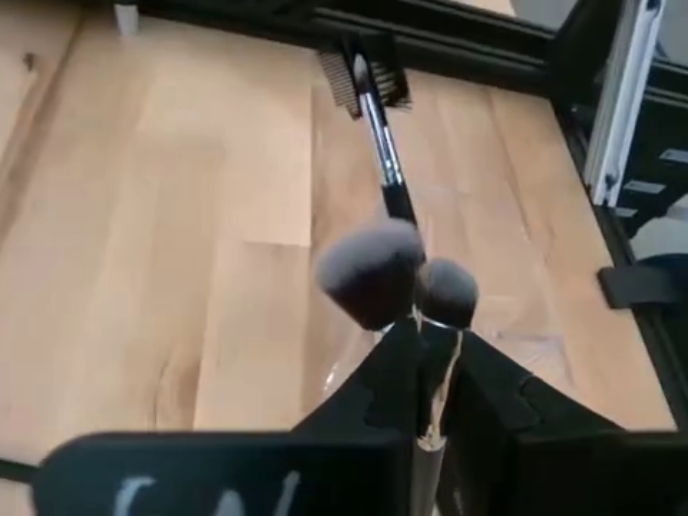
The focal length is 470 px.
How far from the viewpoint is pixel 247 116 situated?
277 mm

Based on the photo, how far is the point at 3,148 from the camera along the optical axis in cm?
23.2

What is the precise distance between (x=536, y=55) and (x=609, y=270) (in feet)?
0.627

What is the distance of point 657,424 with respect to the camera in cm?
22.9

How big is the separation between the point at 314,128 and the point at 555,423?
0.252 m

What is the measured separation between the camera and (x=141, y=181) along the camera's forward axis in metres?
0.238

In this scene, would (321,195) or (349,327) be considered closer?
(349,327)

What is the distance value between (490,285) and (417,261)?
0.491ft

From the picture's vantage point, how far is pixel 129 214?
22.8 cm

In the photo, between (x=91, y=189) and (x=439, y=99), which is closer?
(x=91, y=189)

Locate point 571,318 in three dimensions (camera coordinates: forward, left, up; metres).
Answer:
(0.253, -0.129, -0.035)

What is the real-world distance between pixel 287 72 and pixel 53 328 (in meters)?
0.202

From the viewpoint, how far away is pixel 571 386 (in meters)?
0.230

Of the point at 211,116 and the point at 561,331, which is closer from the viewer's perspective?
the point at 561,331

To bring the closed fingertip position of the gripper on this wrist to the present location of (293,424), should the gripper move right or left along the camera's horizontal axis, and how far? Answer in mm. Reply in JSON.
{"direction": "left", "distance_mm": 41}

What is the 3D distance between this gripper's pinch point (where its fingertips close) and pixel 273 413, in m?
0.108

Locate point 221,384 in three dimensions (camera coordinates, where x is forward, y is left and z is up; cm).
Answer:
(19.6, 5.0, -5.2)

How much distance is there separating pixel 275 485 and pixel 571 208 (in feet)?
1.032

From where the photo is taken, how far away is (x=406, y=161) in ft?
0.945

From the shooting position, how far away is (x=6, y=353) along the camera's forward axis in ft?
0.610

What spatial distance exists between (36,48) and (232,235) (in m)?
0.158

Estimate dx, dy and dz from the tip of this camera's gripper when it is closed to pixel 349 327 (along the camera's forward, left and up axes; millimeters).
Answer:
(113, 17, -13)

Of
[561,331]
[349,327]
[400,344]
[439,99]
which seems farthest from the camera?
[439,99]

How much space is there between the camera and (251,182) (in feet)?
0.829

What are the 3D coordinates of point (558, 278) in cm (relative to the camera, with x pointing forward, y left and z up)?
(26.7, -12.8, -1.2)

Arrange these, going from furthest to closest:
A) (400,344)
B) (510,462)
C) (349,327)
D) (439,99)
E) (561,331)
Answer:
(439,99) → (561,331) → (349,327) → (400,344) → (510,462)

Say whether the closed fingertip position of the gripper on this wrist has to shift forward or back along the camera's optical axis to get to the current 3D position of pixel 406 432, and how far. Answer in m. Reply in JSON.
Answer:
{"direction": "back", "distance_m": 0.051}
